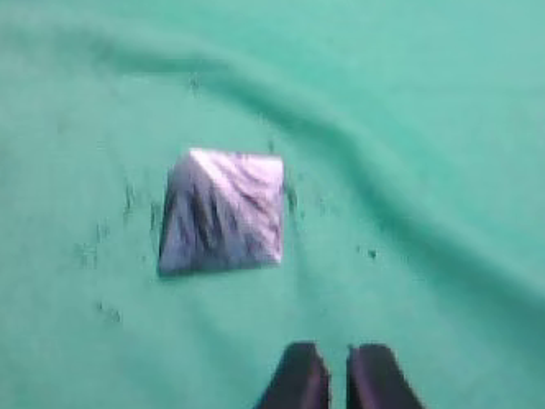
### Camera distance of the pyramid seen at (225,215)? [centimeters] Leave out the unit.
37.4

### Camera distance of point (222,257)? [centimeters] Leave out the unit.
38.6

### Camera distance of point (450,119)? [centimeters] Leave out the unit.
41.2

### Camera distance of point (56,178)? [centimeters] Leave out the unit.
43.5

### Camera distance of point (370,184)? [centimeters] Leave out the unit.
39.9

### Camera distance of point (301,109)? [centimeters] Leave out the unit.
43.0

